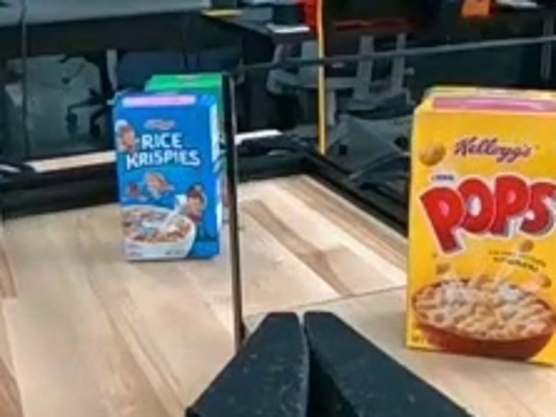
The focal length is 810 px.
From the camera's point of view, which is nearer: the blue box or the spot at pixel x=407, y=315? spot at pixel x=407, y=315
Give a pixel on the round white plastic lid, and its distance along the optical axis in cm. No round white plastic lid in this image.
